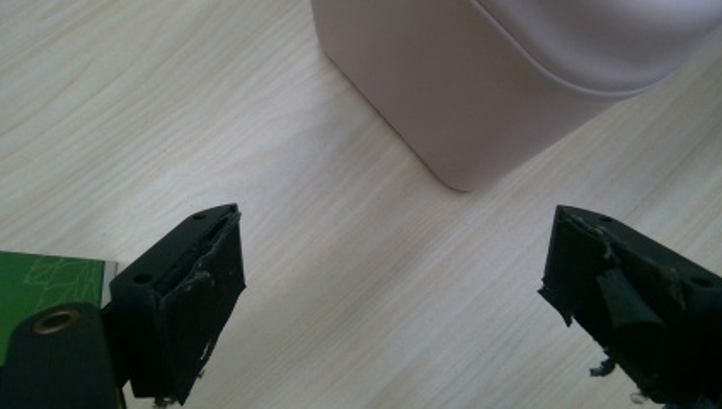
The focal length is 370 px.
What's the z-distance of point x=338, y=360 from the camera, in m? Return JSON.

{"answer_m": 0.199}

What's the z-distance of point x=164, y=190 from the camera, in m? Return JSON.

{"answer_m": 0.217}

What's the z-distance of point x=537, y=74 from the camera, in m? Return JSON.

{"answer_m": 0.098}

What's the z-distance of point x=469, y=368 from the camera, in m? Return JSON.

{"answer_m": 0.199}

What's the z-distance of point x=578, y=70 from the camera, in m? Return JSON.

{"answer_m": 0.092}

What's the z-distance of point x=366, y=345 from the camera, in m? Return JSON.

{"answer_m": 0.201}

